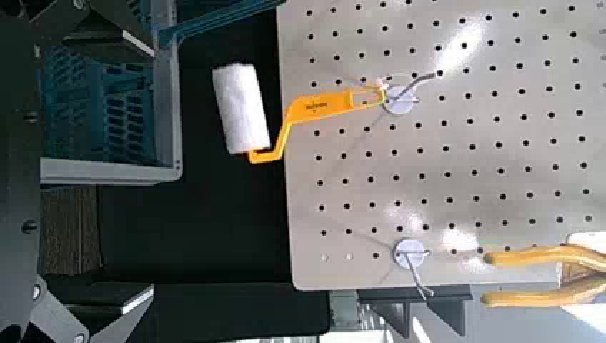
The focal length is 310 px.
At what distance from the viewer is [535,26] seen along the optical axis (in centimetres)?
34.1

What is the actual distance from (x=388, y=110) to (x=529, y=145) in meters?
0.159

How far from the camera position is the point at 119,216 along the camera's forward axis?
416 millimetres

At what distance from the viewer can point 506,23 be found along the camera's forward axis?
34.4cm

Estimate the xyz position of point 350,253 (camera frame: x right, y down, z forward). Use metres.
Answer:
(0.053, 0.092, 0.355)

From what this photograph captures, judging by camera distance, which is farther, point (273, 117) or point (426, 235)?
point (273, 117)

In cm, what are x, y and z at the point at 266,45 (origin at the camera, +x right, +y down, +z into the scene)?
(-4.8, -16.5, 39.5)

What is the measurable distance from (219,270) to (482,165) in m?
0.344

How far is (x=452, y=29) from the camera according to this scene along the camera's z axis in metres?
0.349

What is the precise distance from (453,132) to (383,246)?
151 mm

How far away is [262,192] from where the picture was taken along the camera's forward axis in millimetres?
402

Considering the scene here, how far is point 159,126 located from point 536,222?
0.400 m

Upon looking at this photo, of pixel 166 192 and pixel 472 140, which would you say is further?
pixel 166 192

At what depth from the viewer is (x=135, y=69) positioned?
0.910 feet

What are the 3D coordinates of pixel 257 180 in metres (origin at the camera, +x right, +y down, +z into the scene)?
(-0.060, 0.009, 0.403)

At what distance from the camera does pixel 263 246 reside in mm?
401

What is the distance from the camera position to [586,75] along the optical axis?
0.336 m

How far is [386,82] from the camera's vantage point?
1.156ft

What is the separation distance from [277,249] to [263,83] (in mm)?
214

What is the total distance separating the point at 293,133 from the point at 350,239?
0.139 metres

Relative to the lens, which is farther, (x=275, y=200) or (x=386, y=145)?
(x=275, y=200)
